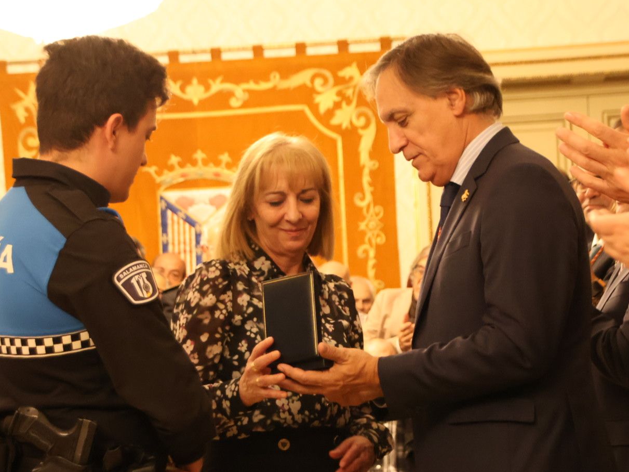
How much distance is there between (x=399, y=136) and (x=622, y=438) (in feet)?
3.78

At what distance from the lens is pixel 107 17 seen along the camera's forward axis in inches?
188

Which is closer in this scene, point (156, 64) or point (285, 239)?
point (156, 64)

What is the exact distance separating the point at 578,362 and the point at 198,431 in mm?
861

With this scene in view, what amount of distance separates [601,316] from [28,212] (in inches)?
67.5

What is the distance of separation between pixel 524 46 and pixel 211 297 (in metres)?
5.03

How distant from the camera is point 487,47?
671cm

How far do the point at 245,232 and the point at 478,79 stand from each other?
0.91 metres

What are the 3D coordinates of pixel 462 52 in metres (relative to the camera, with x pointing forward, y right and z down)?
(2.10, 0.37, -0.46)

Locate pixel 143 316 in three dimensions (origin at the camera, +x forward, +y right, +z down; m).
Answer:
(1.74, -0.35, 0.17)

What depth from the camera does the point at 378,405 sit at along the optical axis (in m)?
2.59

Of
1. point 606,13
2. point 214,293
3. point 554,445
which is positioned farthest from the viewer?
point 606,13

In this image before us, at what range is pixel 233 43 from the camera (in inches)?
272

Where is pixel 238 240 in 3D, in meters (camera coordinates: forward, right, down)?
(2.60, -0.23, 0.02)

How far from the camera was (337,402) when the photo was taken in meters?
2.21

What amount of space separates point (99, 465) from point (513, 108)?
5767 mm

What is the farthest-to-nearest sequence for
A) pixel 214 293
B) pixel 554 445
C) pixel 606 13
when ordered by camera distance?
pixel 606 13, pixel 214 293, pixel 554 445

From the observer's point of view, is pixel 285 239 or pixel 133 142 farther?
pixel 285 239

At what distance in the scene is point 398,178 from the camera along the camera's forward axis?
677cm

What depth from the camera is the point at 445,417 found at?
75.8 inches

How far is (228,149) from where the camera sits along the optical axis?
22.2 feet

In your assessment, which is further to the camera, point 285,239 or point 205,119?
point 205,119

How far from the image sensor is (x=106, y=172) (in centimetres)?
190
